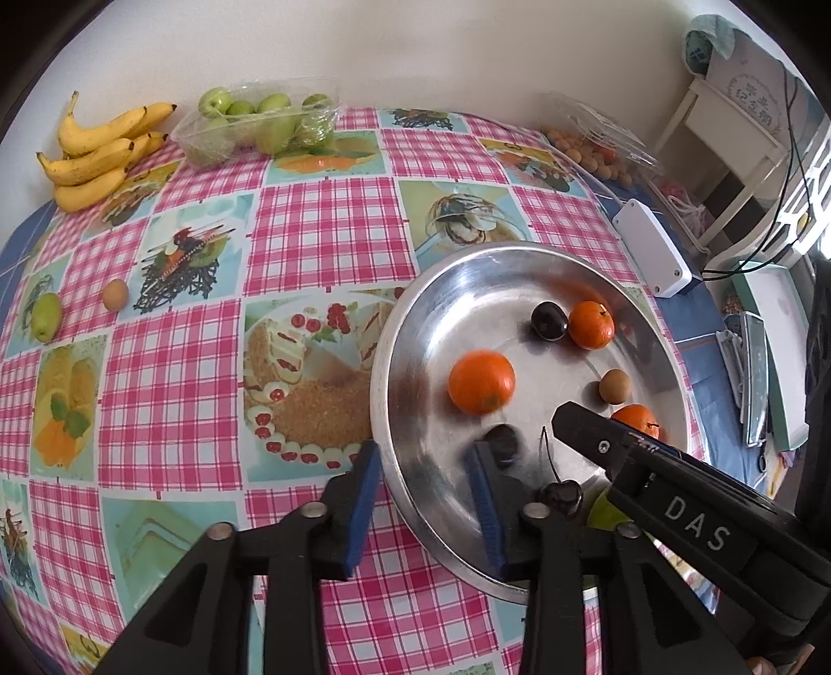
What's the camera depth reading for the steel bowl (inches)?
8.2

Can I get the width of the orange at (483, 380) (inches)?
1.4

